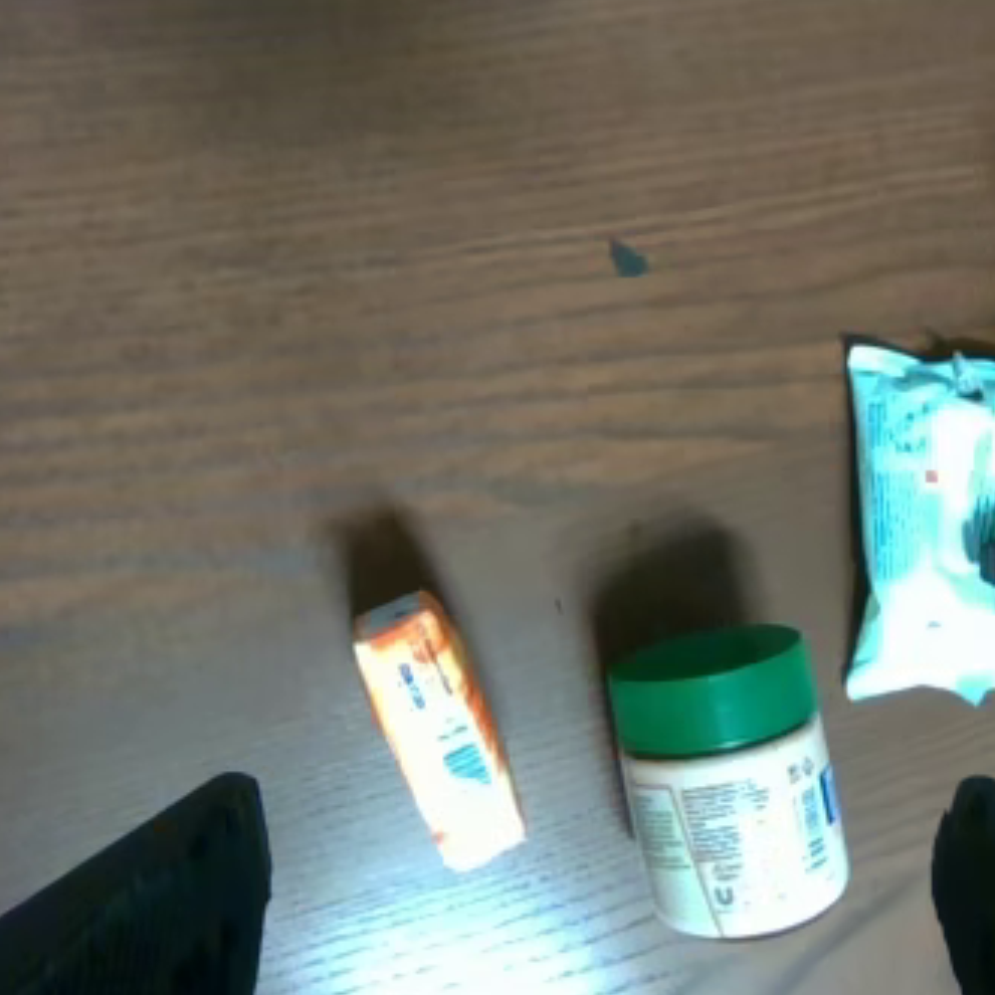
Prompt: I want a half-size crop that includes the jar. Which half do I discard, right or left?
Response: Left.

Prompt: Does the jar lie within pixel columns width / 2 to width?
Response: Yes.

